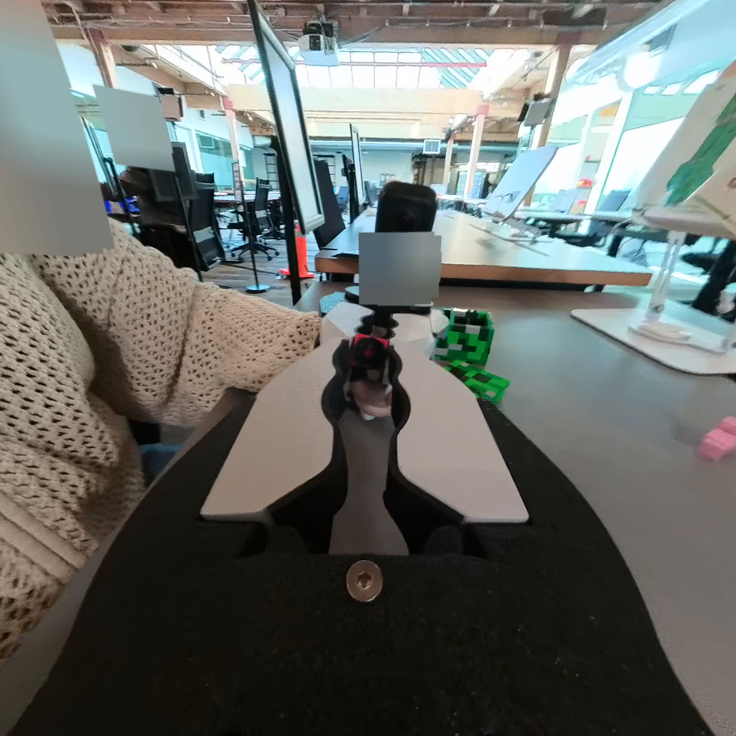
deeper object, the spot at <395, 214> vs the spot at <370, 47>	the spot at <370, 47>
real distance the spot at <370, 47> to the spot at <522, 293>	235 inches
est. distance the spot at <395, 214> to the spot at <309, 426>	8 inches
greater camera distance (the spot at <302, 162>, the spot at <309, 426>)	the spot at <302, 162>
